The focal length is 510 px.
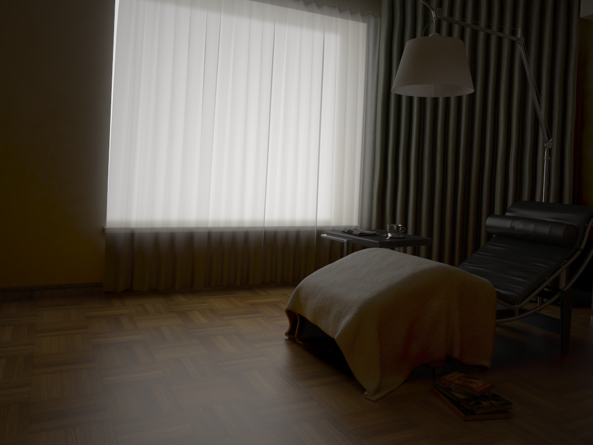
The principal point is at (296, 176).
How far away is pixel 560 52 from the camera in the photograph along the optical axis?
12.8 ft

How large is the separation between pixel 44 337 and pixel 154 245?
1.08 meters

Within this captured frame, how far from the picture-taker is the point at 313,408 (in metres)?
2.01

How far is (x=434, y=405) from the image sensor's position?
2.08 m

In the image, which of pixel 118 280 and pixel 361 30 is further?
pixel 361 30

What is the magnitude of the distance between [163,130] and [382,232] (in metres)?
1.73

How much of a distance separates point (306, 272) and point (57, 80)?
2.32 meters

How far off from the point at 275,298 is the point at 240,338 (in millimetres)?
904

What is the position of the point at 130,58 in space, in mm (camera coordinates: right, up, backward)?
(-1149, 811, -3529)

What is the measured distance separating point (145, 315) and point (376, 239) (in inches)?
59.3

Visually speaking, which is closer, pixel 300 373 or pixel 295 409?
pixel 295 409

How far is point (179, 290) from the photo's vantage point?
12.6 feet

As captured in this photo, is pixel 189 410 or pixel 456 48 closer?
pixel 189 410

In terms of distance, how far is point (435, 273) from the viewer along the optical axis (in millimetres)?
2392

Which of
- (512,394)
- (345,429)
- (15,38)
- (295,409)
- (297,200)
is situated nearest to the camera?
(345,429)

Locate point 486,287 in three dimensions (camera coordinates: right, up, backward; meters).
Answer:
(0.94, -0.55, -2.53)

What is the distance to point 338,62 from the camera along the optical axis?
14.0ft

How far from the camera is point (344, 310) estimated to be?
2.31m

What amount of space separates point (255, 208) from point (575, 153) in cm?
257

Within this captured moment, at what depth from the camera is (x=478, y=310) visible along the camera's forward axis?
249cm

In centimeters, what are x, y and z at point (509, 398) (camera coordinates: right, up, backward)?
(91, -95, -218)

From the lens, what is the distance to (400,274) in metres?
2.39

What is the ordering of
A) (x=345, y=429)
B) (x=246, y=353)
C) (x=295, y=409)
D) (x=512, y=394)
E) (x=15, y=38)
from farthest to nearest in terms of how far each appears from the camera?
(x=15, y=38)
(x=246, y=353)
(x=512, y=394)
(x=295, y=409)
(x=345, y=429)
